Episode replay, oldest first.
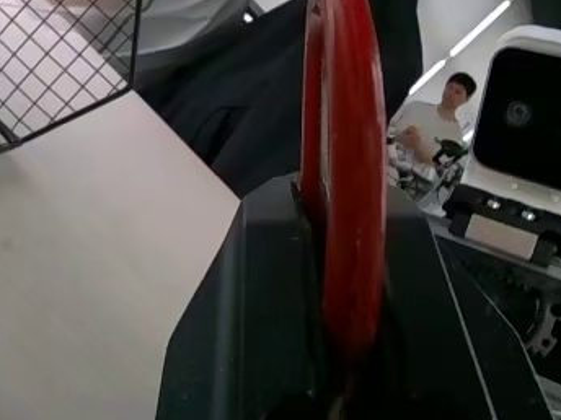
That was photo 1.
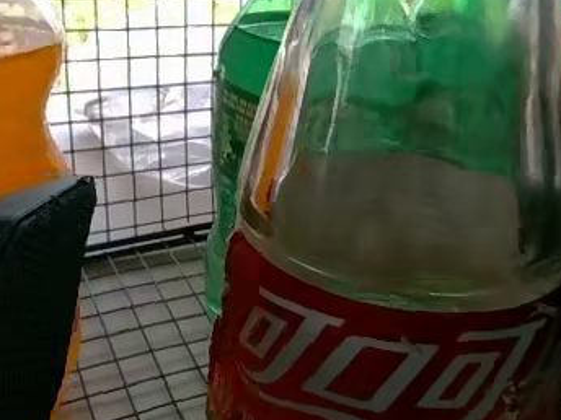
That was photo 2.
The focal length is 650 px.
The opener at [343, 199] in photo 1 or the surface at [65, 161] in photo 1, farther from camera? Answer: the surface at [65, 161] in photo 1
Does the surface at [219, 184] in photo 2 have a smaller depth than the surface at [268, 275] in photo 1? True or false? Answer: false
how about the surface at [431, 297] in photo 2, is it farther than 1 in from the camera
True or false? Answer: true
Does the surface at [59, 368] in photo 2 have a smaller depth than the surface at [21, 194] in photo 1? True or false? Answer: true
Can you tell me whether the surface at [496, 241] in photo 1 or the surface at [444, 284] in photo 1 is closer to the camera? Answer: the surface at [444, 284] in photo 1
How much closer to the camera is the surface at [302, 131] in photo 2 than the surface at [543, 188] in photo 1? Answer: 4.2 in
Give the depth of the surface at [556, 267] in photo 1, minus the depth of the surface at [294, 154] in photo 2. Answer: 3.9 in
